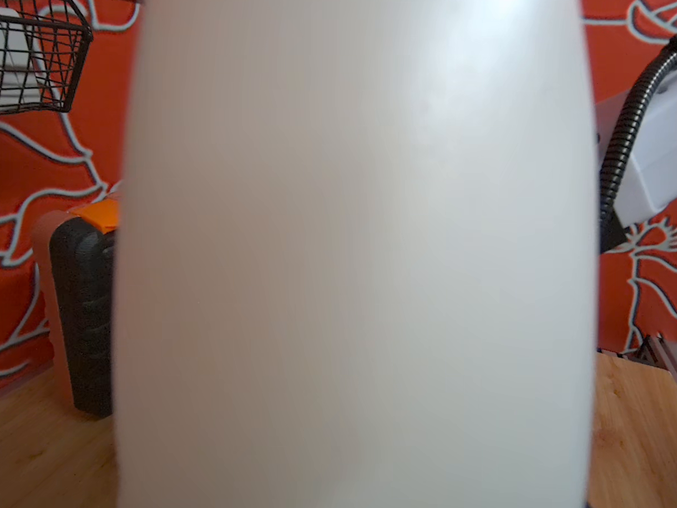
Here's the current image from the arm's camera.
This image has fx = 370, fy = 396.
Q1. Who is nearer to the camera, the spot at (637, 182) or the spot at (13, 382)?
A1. the spot at (637, 182)

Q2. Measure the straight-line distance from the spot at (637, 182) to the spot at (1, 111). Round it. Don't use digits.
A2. thirty-nine centimetres

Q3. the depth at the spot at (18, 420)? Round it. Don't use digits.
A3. thirty-nine centimetres

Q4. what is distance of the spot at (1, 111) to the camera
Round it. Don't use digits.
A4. twenty-seven centimetres

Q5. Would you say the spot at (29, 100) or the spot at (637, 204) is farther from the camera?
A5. the spot at (29, 100)

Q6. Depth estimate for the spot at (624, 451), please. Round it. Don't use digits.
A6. thirty-six centimetres

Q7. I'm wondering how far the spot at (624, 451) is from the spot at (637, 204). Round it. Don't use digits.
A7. thirty-two centimetres

